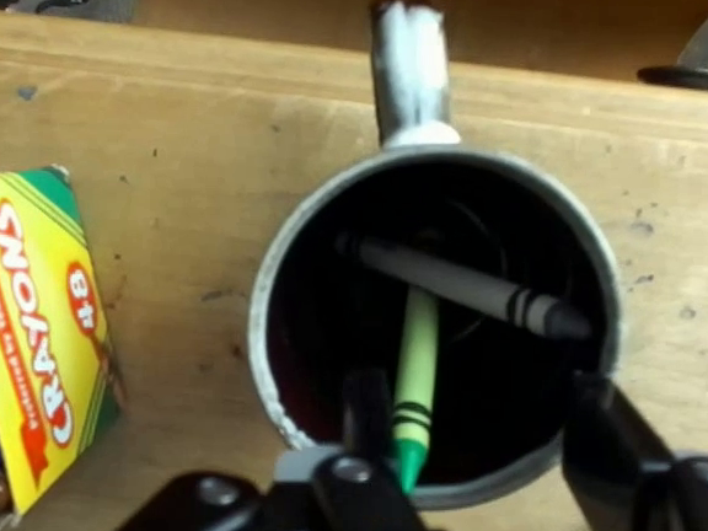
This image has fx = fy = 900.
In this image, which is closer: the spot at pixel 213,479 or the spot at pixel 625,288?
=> That's the spot at pixel 213,479.
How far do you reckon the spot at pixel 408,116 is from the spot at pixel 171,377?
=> About 13.2 centimetres.
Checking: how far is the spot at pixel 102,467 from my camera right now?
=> It's roughly 27.4 centimetres from the lens.
